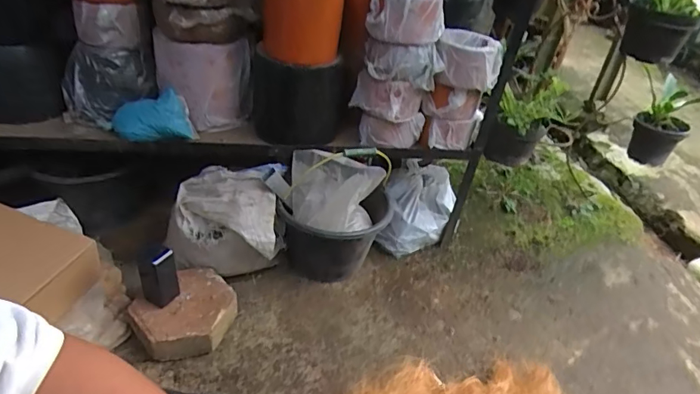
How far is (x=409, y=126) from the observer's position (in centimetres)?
115.2

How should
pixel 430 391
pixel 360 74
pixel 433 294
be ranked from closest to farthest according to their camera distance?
pixel 430 391
pixel 360 74
pixel 433 294

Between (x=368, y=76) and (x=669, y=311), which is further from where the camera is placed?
(x=669, y=311)

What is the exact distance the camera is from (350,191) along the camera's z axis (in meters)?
1.02

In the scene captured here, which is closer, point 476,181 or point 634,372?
point 634,372

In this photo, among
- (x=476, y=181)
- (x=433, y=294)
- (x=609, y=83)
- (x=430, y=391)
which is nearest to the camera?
(x=430, y=391)

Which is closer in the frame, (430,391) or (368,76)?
(430,391)

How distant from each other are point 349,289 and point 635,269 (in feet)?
2.98

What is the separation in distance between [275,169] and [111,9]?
0.44 metres

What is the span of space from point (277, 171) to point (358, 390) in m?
0.49

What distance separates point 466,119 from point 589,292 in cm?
63.6

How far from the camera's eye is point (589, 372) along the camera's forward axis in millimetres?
1066

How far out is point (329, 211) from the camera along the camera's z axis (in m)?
1.08

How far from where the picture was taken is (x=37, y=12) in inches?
32.50

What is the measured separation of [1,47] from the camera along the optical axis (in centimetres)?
87.1

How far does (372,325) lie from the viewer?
3.596ft

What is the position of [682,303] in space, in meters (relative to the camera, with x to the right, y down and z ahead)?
(0.954, 0.305, 1.300)

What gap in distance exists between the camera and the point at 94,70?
0.92m

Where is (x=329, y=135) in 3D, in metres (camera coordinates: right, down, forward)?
(-0.055, -0.163, 1.210)

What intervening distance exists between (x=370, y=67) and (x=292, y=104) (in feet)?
0.70

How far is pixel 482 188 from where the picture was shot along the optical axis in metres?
1.71

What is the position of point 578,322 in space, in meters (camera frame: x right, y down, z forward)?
(0.610, 0.333, 1.208)

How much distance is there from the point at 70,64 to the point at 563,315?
131.7 centimetres
